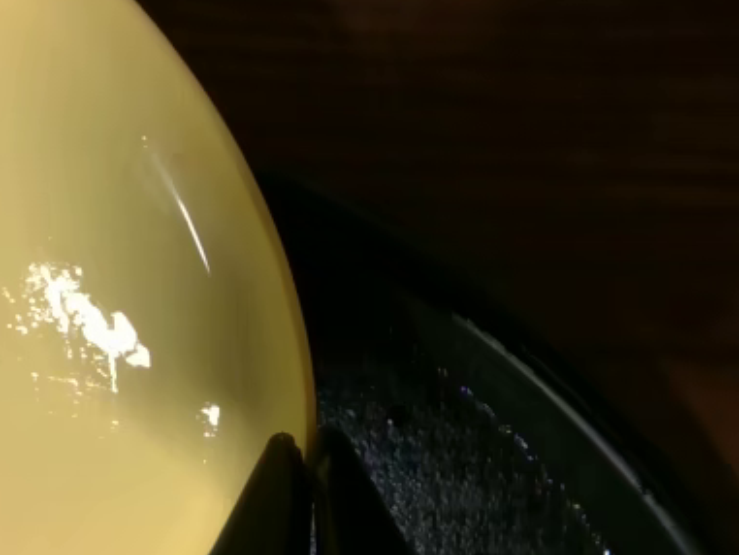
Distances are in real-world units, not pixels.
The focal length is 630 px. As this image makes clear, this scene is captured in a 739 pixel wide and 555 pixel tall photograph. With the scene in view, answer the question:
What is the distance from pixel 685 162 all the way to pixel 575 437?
5.8 centimetres

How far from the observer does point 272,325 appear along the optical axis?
0.109 metres

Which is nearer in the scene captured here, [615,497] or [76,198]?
[76,198]

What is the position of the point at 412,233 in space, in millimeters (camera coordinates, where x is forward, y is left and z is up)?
(127, -8, 9)

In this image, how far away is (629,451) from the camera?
13.3 centimetres

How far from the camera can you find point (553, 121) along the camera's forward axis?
0.418 feet

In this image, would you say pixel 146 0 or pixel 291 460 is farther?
pixel 146 0

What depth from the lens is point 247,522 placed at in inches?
2.64

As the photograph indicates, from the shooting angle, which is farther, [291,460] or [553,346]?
[553,346]

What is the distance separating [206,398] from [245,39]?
0.070 metres

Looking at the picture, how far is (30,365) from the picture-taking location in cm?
11.6

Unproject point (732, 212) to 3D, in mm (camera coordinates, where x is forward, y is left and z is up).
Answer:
(133, -71, 13)

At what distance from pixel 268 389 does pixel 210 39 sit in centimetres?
6.8

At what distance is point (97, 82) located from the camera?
10.7 centimetres

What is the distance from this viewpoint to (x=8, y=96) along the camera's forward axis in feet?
0.350

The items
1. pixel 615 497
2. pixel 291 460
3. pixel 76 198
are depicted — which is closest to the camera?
pixel 291 460

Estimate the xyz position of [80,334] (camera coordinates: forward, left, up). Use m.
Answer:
(0.114, 0.055, -0.011)

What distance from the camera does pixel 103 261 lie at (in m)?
0.112

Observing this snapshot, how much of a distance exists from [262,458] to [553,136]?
8.5 cm

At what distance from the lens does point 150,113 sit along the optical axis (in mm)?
108

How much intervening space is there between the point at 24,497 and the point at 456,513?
0.286 feet

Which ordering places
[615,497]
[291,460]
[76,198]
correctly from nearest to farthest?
[291,460] < [76,198] < [615,497]

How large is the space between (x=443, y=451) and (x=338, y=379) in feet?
0.083
